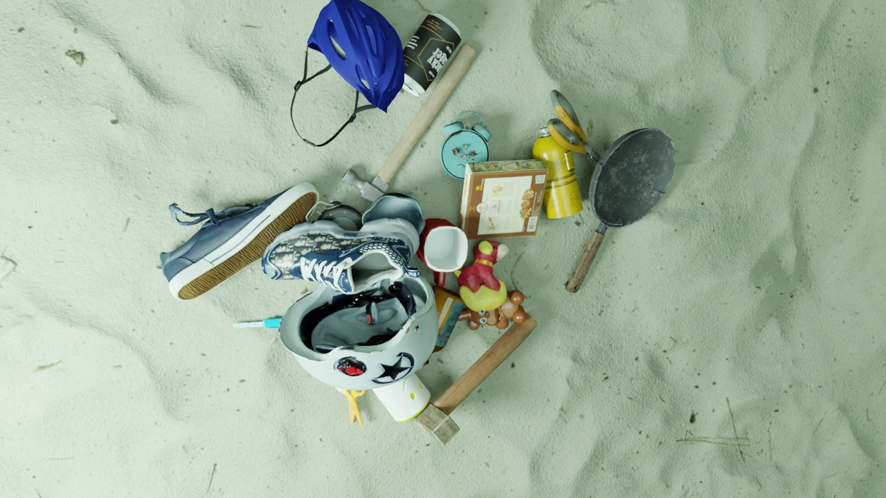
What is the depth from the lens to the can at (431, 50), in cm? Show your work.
Edges: (449, 20), (403, 88)
Real size parallel to the image plane ≈ 14.2 cm
Apparent size = √((449 − 403)² + (88 − 20)²) = 82 px
Focal length ≈ 640 px
Depth = focal length × real size ÷ apparent size = 640 × 14.2 ÷ 82 = 110.8 cm
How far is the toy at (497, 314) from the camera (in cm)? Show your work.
Edges: (458, 320), (524, 297)
Real size parallel to the image plane ≈ 13.4 cm
Apparent size = √((524 − 458)² + (320 − 297)²) = 70 px
Depth = focal length × real size ÷ apparent size = 640 × 13.4 ÷ 70 = 122.5 cm
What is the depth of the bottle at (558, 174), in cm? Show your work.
Edges: (546, 127), (566, 217)
Real size parallel to the image plane ≈ 17.1 cm
Apparent size = √((566 − 546)² + (217 − 127)²) = 92 px
Depth = focal length × real size ÷ apparent size = 640 × 17.1 ÷ 92 = 119.0 cm
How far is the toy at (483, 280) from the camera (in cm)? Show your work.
Edges: (482, 240), (482, 311)
Real size parallel to the image plane ≈ 13.1 cm
Apparent size = 311 − 240 = 71 px
Depth = focal length × real size ÷ apparent size = 640 × 13.1 ÷ 71 = 118.1 cm
